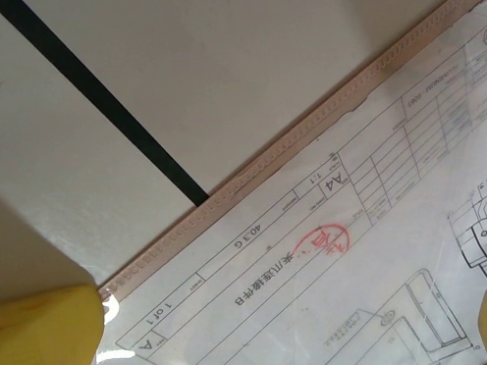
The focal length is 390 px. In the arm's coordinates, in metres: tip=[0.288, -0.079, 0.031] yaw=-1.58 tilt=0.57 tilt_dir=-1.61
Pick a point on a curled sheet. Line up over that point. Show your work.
Curled sheet: pixel (340, 283)
Going straight down, the gripper lands at: (243, 250)
Error right in the image ≈ 0.037 m
Error up in the image ≈ -0.031 m
Image right, in the arm's axes = (cos(yaw), sin(yaw)) = (cos(-1.58), sin(-1.58)) = (-0.009, -1.000)
Image up, in the arm's axes = (-sin(yaw), cos(yaw)) = (1.000, -0.009)
Move = error right * image right + error up * image up = 0.037 * (-0.009, -1.000) + (-0.031) * (1.000, -0.009) = (-0.031, -0.037) m
New position = tip + move = (0.288, -0.079) + (-0.031, -0.037) = (0.257, -0.116) m
Distance to move = sqrt((-0.031)^2 + (-0.037)^2) = 0.048 m
Lined up to begin with (within 0.02 m)? 0.048 >= 0.02, so no
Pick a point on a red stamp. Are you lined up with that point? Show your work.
Red stamp: pixel (331, 238)
Going straight down, the gripper lands at: (243, 250)
Error right in the image ≈ 0.032 m
Error up in the image ≈ -0.009 m (as if seen from straight overhead; perspective puts the point's pixel above the landing spot)
Image right, in the arm's axes = (cos(yaw), sin(yaw)) = (cos(-1.58), sin(-1.58)) = (-0.009, -1.000)
Image up, in the arm's axes = (-sin(yaw), cos(yaw)) = (1.000, -0.009)
Move = error right * image right + error up * image up = 0.032 * (-0.009, -1.000) + (-0.009) * (1.000, -0.009) = (-0.009, -0.032) m
New position = tip + move = (0.288, -0.079) + (-0.009, -0.032) = (0.279, -0.111) m
Distance to move = sqrt((-0.009)^2 + (-0.032)^2) = 0.033 m
Lined up (within 0.02 m)? 0.033 >= 0.02, so no
